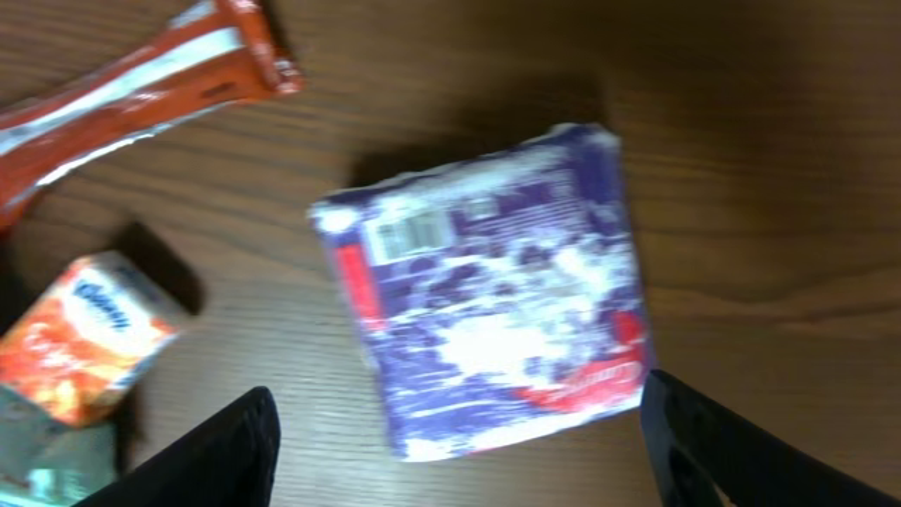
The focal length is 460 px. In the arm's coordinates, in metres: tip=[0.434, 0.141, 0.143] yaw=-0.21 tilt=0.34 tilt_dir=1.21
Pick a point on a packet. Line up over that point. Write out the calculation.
Packet: pixel (480, 251)
Where the gripper would land: (435, 315)
Offset right in the picture ≈ 0.018 m
Offset up in the picture ≈ 0.026 m
Picture right, in the arm's axes = (cos(yaw), sin(yaw)) = (cos(-0.21), sin(-0.21)) = (0.978, -0.208)
Picture up, in the arm's axes = (-sin(yaw), cos(yaw)) = (0.208, 0.978)
Move = offset right * picture right + offset up * picture up = 0.018 * (0.978, -0.208) + 0.026 * (0.208, 0.978) = (0.023, 0.022) m
New position = tip + move = (0.434, 0.141) + (0.023, 0.022) = (0.457, 0.163) m
Length of the move = sqrt(0.023^2 + 0.022^2) = 0.032 m
Lined up before moving (within 0.02 m)? 0.032 >= 0.02, so no
